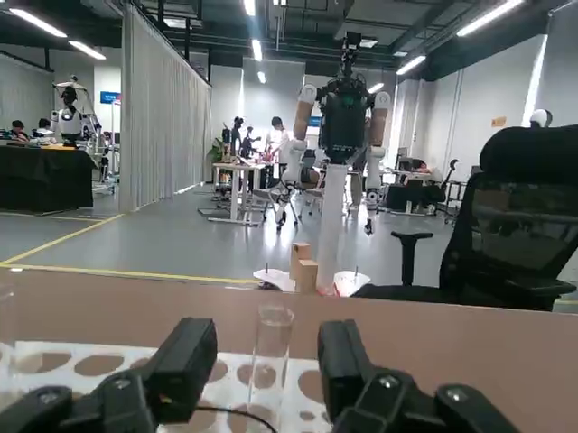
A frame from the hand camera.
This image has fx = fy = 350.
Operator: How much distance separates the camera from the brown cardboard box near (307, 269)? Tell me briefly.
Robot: Around 186.4 cm.
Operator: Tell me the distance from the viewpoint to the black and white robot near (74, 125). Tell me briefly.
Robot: Around 496.8 cm.
